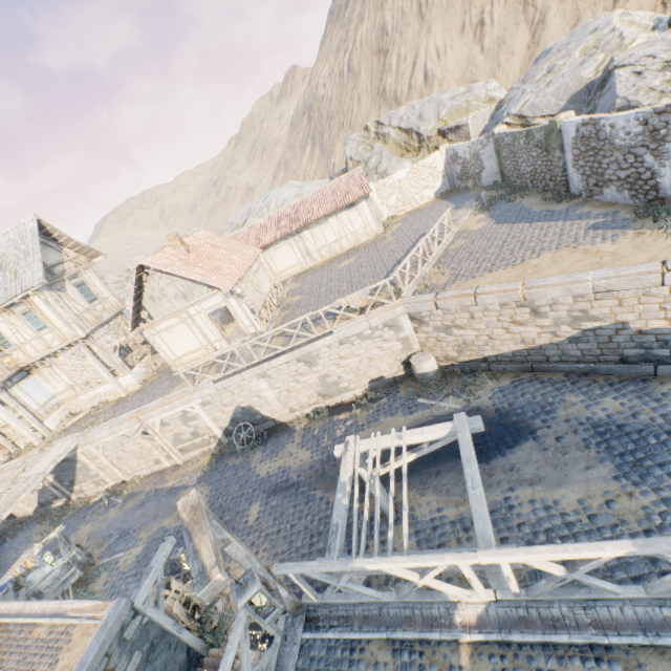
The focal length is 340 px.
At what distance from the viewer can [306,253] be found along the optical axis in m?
25.1

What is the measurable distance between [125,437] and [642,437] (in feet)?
65.9

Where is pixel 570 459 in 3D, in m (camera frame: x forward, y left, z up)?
(8.85, -6.21, -3.28)

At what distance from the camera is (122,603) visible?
23.9ft

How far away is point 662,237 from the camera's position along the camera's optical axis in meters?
9.46

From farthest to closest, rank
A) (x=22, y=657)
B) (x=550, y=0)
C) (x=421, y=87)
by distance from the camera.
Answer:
1. (x=421, y=87)
2. (x=550, y=0)
3. (x=22, y=657)

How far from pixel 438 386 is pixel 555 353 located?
4138mm

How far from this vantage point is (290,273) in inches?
1017

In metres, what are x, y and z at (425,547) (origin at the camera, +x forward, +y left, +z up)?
(8.65, -2.31, -5.47)

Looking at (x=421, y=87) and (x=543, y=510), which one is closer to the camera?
(x=543, y=510)

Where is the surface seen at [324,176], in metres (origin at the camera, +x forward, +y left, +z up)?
(57.78, 1.90, 27.36)

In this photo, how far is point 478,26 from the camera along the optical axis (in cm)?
4053

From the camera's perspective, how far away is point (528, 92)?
63.1 feet

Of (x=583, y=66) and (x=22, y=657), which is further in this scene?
(x=583, y=66)

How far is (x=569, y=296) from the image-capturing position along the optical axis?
9789mm

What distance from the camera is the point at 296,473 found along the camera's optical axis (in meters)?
12.9

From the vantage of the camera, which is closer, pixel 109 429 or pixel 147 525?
pixel 147 525

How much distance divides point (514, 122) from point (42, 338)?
2879 centimetres

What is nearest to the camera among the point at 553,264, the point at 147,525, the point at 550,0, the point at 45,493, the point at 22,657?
the point at 22,657

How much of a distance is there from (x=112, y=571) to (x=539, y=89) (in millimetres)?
30664

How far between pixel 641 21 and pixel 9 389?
37835 mm

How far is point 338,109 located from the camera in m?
59.3

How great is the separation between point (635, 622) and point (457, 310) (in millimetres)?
9328
